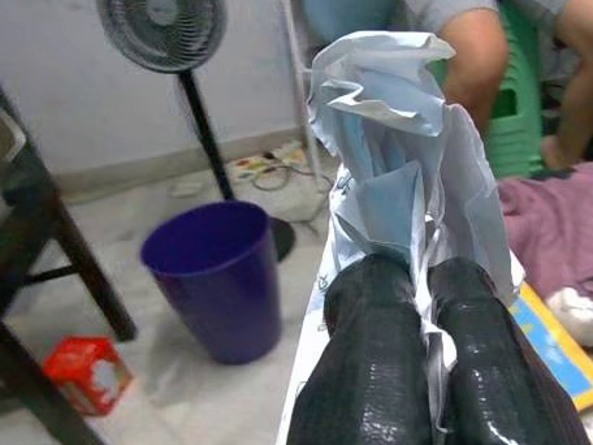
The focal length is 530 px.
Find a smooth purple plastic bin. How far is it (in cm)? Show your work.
Location: (242, 320)
Opposite edges: (179, 312), (274, 248)
Span in pixels = √((274 - 179)² + (312 - 248)²) = 115 px
Real span ≈ 21.8 cm
Distance from the camera = focal length · real span / span in pixels = 530 · 21.8 / 115 = 100.5 cm
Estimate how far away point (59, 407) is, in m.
0.904
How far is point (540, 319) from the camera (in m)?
0.568
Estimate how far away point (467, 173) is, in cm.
10.2
